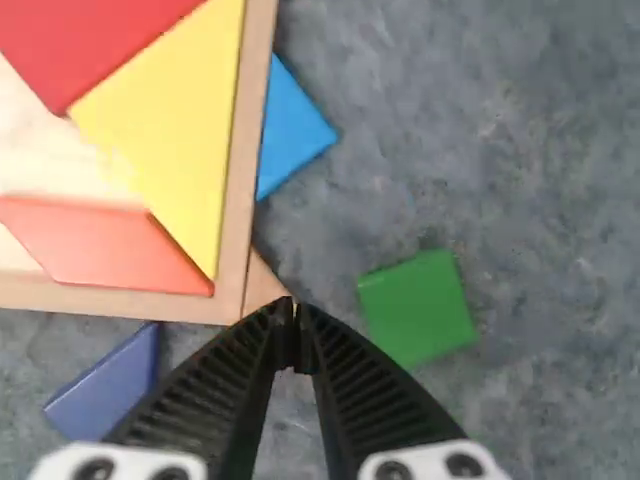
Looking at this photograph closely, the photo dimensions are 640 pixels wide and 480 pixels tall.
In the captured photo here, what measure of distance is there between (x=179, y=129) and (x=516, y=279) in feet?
0.418

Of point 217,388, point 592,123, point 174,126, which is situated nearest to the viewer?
point 217,388

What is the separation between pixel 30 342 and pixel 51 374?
1.3 cm

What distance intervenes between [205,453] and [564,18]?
0.171m

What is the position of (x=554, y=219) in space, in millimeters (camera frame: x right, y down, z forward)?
(81, -8, 164)

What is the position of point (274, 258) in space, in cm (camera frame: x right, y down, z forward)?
(-1.9, 0.6, 15.7)

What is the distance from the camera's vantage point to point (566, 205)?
0.163 metres

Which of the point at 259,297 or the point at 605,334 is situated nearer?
the point at 259,297

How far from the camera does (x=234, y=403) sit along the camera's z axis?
0.088 m

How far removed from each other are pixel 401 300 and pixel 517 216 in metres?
0.052

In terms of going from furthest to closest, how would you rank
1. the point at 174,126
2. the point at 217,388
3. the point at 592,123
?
the point at 592,123, the point at 174,126, the point at 217,388

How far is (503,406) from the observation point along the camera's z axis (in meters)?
0.171

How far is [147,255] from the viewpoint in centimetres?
14.3

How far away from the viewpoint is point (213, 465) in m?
0.074

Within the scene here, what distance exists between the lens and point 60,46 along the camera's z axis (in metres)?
0.134

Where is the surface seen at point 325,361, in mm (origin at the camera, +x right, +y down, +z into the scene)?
(-1, 27, 101)

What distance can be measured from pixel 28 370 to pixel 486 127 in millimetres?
178

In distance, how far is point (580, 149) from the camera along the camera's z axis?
16.1cm

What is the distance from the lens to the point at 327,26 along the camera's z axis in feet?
0.490

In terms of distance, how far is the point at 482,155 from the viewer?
6.25 inches

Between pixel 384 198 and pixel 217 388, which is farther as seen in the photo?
pixel 384 198

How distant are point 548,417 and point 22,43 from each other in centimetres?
21.9
